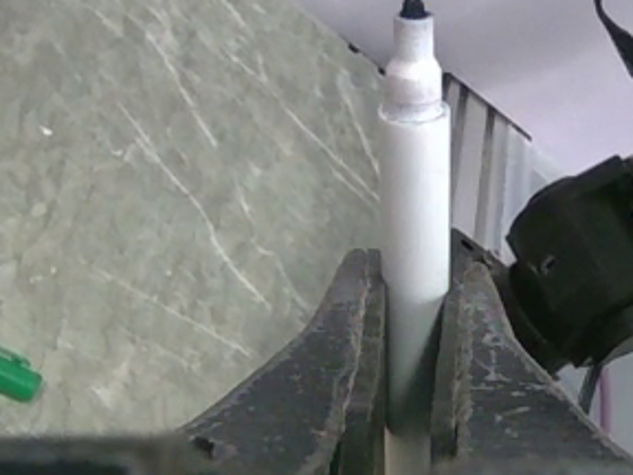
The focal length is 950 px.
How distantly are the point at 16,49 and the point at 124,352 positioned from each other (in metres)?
0.170

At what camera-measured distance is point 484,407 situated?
8.7 cm

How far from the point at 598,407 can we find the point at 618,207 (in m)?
0.200

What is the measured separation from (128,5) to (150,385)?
248 millimetres

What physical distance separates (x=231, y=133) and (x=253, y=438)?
18.76 inches

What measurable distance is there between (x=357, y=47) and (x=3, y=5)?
1.051 ft

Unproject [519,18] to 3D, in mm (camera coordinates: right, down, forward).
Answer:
(159, -171, 721)

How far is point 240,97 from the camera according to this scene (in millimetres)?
575

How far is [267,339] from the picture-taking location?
1.544ft

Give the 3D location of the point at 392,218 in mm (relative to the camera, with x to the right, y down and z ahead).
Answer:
(10, -2, 121)

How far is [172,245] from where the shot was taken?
0.471 meters

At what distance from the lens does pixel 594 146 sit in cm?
77.7

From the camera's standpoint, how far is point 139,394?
0.410 meters

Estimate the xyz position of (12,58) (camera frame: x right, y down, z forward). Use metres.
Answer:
(-0.145, -0.088, 0.482)

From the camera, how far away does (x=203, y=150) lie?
0.526 meters

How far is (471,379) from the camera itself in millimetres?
94

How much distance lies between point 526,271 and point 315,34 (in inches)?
10.87

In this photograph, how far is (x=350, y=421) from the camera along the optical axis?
0.283ft
